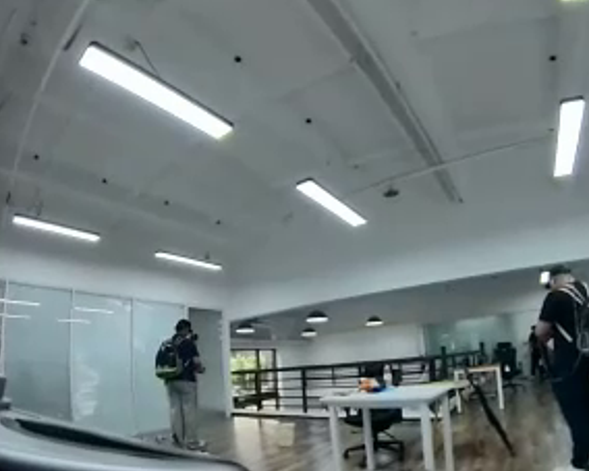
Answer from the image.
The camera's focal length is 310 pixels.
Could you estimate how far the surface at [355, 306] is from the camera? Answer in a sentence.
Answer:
It's 17.3 ft away.
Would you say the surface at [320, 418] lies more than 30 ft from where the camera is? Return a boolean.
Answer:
false
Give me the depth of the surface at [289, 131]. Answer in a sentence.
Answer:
Its depth is about 11.8 ft.
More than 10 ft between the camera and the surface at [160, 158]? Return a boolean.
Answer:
true
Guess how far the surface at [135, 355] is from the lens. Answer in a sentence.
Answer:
The camera is 16.4 ft from the surface at [135, 355].
